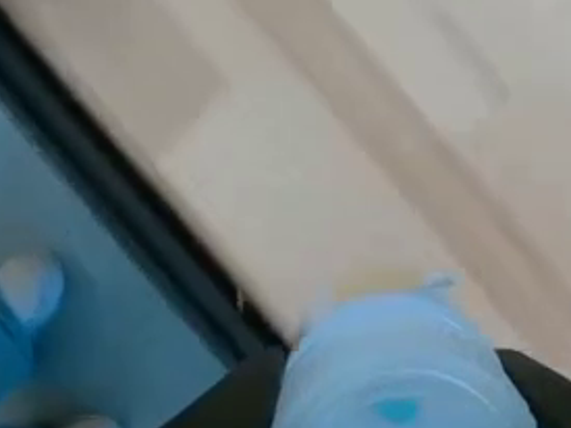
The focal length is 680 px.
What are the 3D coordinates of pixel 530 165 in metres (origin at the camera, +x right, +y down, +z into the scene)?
(0.089, -0.018, 0.240)

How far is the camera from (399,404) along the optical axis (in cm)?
7.5

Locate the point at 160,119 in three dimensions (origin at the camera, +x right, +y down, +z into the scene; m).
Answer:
(-0.049, -0.037, 0.274)

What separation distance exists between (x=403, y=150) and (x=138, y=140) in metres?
0.106

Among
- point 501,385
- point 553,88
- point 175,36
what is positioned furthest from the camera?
point 175,36

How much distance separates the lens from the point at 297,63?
0.847ft

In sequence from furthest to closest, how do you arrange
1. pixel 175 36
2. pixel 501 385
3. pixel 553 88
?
pixel 175 36 → pixel 553 88 → pixel 501 385

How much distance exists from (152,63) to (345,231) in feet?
0.330

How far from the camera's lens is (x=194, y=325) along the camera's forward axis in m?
0.275

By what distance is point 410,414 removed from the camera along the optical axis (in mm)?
76

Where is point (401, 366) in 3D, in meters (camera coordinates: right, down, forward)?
(0.013, 0.017, 0.075)

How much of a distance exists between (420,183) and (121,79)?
0.125 metres

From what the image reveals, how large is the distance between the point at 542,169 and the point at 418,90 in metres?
0.054

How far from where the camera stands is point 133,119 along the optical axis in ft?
0.908

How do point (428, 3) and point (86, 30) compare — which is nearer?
point (428, 3)

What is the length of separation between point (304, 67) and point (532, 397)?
192 mm

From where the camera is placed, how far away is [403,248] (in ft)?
0.834

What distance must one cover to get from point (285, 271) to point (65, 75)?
120 mm

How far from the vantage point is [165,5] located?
269mm

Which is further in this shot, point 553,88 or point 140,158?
point 140,158

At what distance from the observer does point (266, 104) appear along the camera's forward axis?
26.3 cm

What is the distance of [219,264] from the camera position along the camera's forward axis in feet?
0.901
